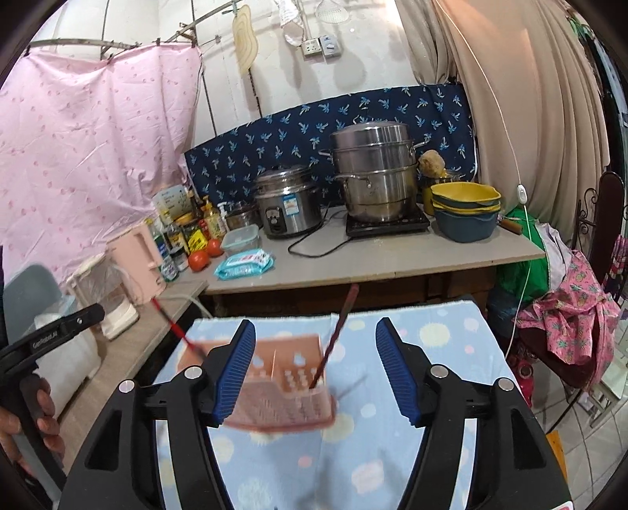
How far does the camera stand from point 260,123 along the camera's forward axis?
976 mm

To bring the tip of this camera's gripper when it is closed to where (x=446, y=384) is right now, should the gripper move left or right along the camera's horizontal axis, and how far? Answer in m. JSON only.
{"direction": "right", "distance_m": 0.041}

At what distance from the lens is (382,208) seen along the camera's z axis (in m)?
0.74

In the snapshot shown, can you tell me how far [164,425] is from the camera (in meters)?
0.30

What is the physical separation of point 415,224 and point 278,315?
55.8 cm

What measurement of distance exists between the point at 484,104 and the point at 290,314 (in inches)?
44.81

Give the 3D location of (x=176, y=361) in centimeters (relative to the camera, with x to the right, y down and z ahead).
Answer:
(-31.4, 22.2, 45.1)

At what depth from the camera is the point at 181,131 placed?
1.00 m

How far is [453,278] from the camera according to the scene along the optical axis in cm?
68.0

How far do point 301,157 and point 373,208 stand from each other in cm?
49.1

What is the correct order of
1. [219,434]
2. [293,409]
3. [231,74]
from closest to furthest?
[293,409], [219,434], [231,74]

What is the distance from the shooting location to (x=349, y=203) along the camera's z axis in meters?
0.80

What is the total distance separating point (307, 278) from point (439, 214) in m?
0.44

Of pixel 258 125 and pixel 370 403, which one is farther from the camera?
pixel 258 125

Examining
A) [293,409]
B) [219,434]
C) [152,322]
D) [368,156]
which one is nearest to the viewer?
[293,409]

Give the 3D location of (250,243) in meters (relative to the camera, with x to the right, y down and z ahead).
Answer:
(-0.231, -0.073, 0.839)

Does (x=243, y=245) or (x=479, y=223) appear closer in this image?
(x=479, y=223)

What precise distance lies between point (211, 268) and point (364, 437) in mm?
774

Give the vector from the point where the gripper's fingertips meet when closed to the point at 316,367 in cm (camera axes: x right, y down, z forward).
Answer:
(0.0, 10.4, 17.8)

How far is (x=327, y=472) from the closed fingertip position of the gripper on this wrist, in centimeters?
25.2

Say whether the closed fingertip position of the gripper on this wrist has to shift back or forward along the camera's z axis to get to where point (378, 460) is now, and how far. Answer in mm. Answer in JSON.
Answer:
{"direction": "forward", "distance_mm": 100}

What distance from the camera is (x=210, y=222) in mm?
1043

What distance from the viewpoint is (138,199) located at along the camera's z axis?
84.8 centimetres

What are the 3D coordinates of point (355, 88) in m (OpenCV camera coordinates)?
(0.188, -0.836, 0.930)

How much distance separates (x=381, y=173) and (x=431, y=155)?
255 millimetres

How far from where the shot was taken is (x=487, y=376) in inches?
11.39

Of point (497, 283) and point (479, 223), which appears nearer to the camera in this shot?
point (479, 223)
